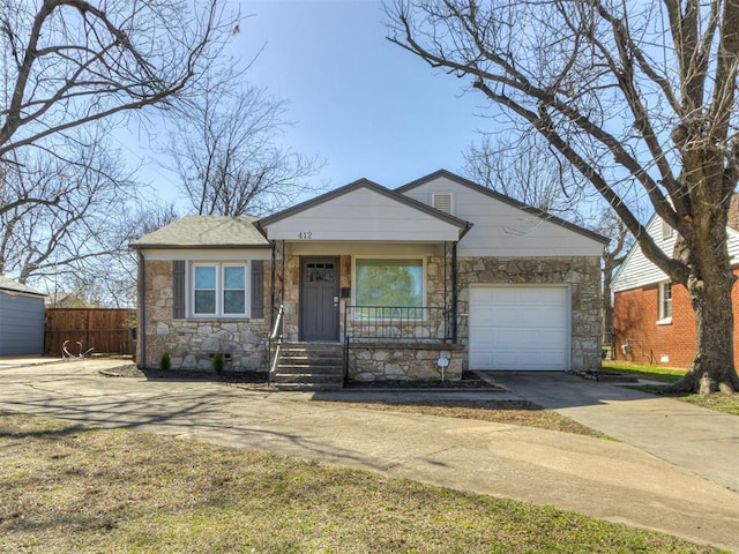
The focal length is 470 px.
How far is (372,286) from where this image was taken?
1120cm

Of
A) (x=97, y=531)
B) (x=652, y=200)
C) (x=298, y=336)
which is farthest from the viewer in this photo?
(x=298, y=336)

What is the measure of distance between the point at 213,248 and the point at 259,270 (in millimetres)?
1186

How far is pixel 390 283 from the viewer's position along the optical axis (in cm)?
1123

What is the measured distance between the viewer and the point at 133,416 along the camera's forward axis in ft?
20.2

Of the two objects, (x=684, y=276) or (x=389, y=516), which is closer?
(x=389, y=516)

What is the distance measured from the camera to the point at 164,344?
1109 centimetres

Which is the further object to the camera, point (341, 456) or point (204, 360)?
point (204, 360)

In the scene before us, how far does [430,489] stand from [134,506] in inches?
83.1

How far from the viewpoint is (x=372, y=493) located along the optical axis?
3.51 metres

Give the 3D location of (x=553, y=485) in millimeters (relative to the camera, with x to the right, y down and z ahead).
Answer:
(1476, 1670, 3793)

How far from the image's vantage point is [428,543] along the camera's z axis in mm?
2762

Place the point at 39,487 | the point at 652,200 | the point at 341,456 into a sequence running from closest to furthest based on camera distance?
1. the point at 39,487
2. the point at 341,456
3. the point at 652,200

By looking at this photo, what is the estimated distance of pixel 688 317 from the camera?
15031 mm

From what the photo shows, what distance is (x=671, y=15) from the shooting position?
22.2 ft

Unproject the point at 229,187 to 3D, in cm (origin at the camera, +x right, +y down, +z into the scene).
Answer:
(-700, -447, 2362)

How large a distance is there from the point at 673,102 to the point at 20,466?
26.3 feet

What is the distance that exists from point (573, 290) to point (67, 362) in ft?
46.9

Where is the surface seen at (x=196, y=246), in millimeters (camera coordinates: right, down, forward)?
(-3997, -708, 10961)

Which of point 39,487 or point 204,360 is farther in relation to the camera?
point 204,360

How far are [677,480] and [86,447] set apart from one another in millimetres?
5465

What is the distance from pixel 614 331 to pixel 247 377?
1675 cm

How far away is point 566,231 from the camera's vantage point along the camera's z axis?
1139 centimetres
